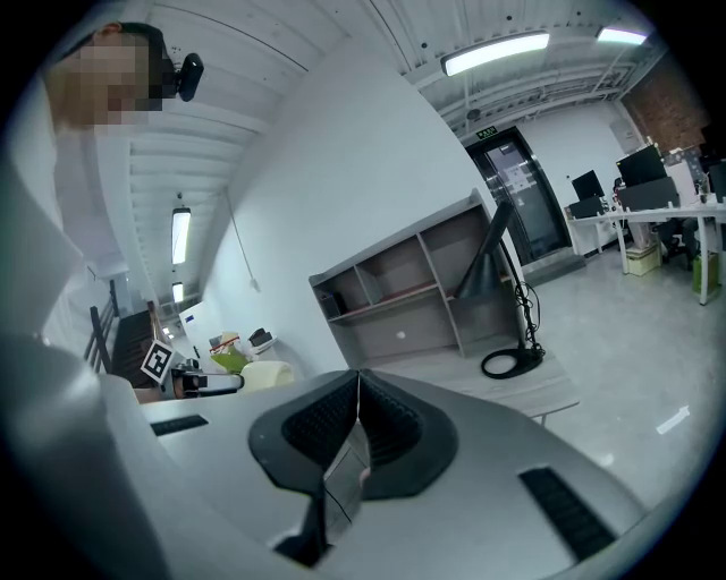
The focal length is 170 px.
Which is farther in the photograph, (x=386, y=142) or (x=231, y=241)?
(x=231, y=241)

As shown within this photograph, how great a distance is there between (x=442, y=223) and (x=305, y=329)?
122.1 cm

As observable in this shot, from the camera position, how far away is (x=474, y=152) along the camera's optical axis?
2.270m

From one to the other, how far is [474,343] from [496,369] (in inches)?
8.47

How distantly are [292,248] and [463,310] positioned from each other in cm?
115.2

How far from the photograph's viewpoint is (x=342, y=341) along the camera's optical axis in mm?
960

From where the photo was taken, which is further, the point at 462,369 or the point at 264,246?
the point at 264,246

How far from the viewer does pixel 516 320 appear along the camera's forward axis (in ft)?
1.775

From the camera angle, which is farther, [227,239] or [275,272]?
[227,239]

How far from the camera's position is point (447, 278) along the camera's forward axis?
71.5 cm

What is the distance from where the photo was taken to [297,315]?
135.0cm

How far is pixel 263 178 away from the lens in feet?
3.930

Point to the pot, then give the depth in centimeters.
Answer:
(269, 375), 26.1 centimeters

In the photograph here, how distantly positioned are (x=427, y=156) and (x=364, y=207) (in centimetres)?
38.7

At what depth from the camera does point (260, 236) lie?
137.1 centimetres

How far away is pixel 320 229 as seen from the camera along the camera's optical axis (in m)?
1.010

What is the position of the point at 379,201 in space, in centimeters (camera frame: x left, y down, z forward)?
(-8.2, -42.3, 78.8)

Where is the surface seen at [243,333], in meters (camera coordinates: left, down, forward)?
(1.707, 0.669, 2.114)
